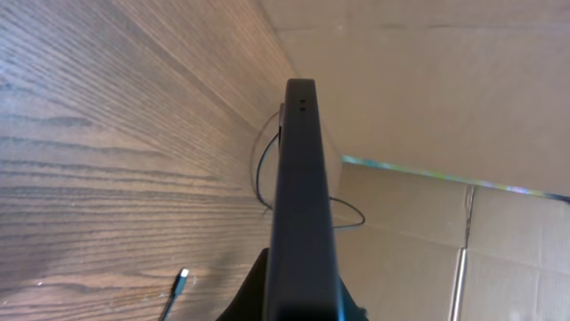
(1) For this image, is point <53, 216> less than 3 inches away from the camera? Answer in JSON.
Solution: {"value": false}
(2) Find the depth of point <246, 177>. (in inches) Answer in JSON.
Solution: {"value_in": 18}
(3) i need the depth for point <83, 136>
(in inches) Answer in JSON.
Solution: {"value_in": 9}
(4) Which is nearer to the camera, would you say: point <204, 30> or point <519, 254>? Answer in JSON.
Solution: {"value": "point <204, 30>"}
(5) Estimate the real-world distance between point <53, 216> and point <246, 177>. (in inches) Answer in JSON.
Solution: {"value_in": 11}
(6) point <90, 258> further than 4 inches from cam
Answer in JSON.
Solution: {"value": true}
(7) What's the camera's distance to point <381, 151>? (in inches) Answer in JSON.
Solution: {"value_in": 35}
